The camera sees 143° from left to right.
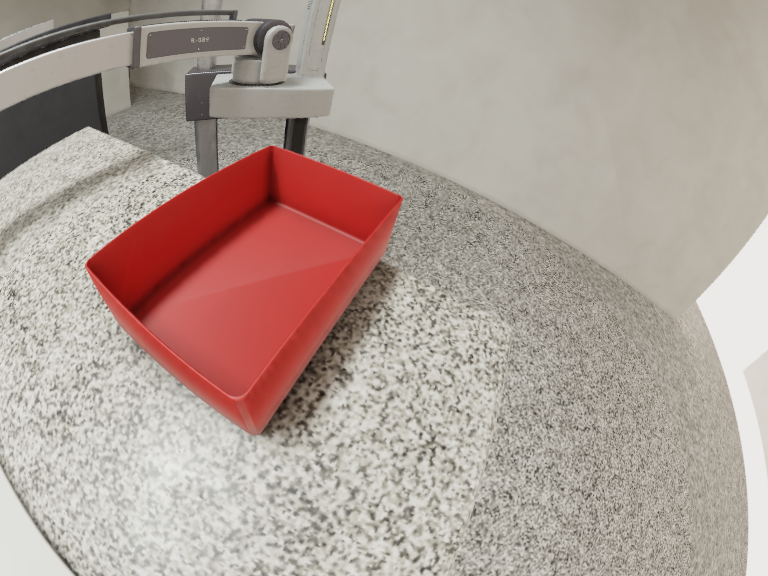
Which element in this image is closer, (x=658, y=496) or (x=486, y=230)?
(x=658, y=496)

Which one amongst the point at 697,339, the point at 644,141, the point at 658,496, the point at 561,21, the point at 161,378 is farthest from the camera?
the point at 697,339

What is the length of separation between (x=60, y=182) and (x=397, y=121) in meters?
2.678

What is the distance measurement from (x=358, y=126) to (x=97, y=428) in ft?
10.113

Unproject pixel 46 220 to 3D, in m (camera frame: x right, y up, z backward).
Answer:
(-0.677, 0.135, -0.336)

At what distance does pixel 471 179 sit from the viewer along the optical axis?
8.752 ft

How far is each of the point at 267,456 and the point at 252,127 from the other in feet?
10.578

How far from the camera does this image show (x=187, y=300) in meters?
0.341

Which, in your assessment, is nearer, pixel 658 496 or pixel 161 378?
pixel 161 378

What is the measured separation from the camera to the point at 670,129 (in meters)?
1.513

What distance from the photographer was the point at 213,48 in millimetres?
475

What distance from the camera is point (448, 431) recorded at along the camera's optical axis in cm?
32.4

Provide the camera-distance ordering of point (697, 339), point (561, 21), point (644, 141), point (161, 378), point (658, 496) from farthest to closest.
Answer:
point (697, 339)
point (644, 141)
point (561, 21)
point (658, 496)
point (161, 378)

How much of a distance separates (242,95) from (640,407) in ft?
8.726

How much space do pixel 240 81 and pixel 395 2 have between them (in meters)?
2.272

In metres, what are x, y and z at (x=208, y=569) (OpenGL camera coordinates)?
(-0.159, -0.256, -0.162)

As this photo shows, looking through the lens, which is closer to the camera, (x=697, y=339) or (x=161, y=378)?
(x=161, y=378)

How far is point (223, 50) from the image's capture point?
0.499 meters

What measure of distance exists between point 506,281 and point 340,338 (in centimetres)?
180.7

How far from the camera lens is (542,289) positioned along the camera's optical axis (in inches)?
79.18

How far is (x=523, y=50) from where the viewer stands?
1.740 m

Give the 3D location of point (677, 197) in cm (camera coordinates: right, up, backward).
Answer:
(266.3, 82.1, -179.9)

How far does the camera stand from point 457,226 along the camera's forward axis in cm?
223.5
